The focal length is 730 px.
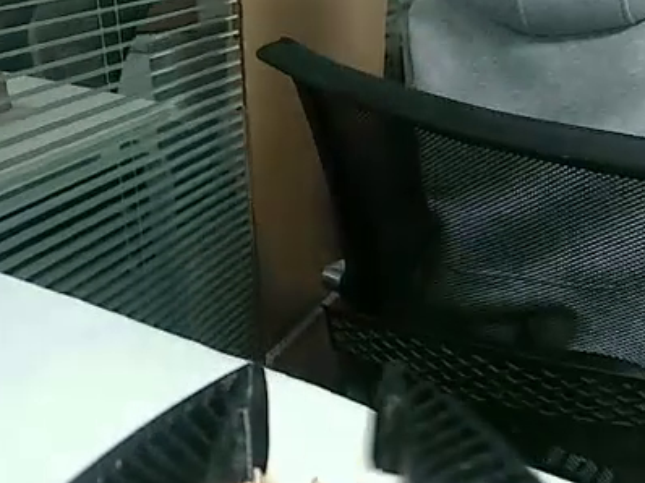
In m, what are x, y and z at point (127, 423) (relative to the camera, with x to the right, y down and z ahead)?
(-0.129, 0.121, 0.478)

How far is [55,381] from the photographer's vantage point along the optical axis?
1.681 feet

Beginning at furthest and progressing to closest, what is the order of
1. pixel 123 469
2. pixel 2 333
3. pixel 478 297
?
pixel 478 297 > pixel 2 333 > pixel 123 469

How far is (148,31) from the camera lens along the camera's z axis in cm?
89.8

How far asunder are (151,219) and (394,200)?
412 millimetres

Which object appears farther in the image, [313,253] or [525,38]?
[313,253]

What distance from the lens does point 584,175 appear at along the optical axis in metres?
0.54

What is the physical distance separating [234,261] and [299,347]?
25.2 cm

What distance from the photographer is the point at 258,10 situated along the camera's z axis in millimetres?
964

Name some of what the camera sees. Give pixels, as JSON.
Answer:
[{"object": "black mesh chair", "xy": [564, 261]}]

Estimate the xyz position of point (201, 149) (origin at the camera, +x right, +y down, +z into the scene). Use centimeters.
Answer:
(-17.0, -12.8, 103.3)

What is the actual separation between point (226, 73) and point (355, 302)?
0.41 m

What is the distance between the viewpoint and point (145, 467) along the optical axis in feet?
0.33

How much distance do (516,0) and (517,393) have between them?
37.8 centimetres

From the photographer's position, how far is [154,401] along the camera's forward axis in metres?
0.50

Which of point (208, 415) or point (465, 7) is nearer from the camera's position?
point (208, 415)

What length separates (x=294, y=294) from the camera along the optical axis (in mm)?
1331

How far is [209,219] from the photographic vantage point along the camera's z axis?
108.5cm
